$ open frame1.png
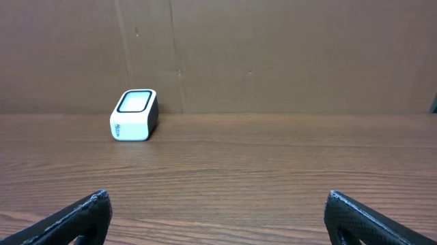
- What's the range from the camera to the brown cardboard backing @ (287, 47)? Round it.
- 55 centimetres
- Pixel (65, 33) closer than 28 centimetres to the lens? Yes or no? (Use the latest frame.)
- No
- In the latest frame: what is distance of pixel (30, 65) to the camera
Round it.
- 66 centimetres
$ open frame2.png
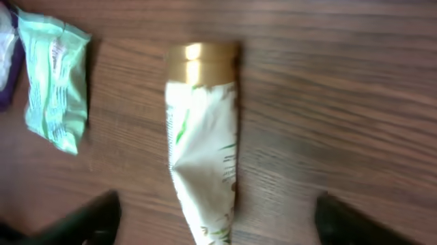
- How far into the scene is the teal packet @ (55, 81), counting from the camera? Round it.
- 20 centimetres
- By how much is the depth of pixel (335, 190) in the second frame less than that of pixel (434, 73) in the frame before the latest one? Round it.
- 35 centimetres
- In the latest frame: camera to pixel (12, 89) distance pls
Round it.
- 26 centimetres
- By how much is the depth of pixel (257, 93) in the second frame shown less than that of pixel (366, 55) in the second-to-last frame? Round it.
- 36 centimetres
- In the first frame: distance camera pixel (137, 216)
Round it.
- 32 centimetres
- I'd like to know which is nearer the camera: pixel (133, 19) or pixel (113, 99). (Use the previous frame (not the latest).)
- Pixel (133, 19)
